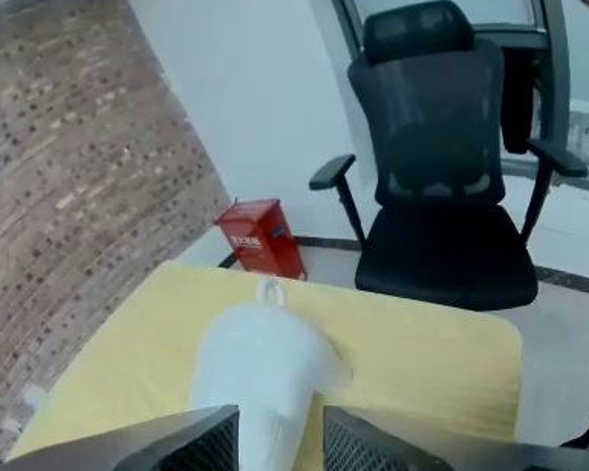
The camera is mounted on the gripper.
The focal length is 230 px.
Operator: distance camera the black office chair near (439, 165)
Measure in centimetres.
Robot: It's 72.7 centimetres away.
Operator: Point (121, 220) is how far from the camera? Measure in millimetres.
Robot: Around 1253 millimetres.
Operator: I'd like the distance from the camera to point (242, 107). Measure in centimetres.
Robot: It's roughly 131.2 centimetres from the lens.
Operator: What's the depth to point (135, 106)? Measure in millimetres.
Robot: Maybe 1281 millimetres.
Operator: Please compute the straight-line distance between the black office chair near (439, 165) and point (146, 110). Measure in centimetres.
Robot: That's roughly 166.3 centimetres.
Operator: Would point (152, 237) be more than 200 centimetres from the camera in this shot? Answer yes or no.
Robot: No.
